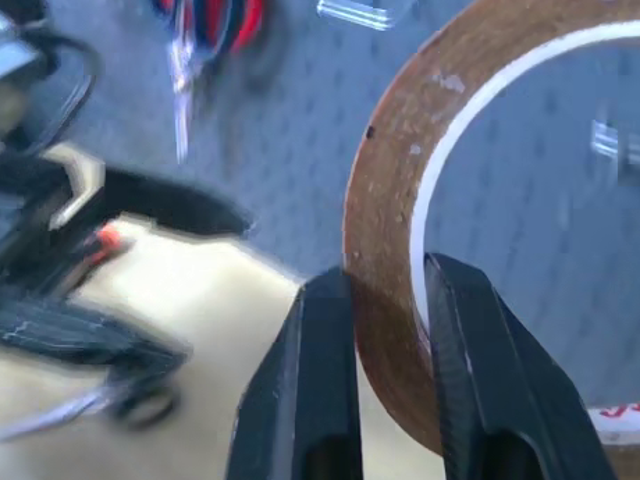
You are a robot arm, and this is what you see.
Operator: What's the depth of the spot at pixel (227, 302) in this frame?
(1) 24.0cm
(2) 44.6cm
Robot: (2) 44.6cm
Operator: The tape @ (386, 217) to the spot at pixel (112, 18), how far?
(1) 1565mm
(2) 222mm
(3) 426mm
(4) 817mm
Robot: (3) 426mm
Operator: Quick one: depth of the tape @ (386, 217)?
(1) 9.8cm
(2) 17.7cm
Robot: (1) 9.8cm
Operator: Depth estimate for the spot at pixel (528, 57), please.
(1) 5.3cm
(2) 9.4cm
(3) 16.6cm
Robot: (2) 9.4cm
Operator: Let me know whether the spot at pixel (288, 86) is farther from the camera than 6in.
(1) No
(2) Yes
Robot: (2) Yes
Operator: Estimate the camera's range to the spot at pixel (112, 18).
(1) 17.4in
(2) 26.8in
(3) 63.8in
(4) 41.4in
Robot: (1) 17.4in
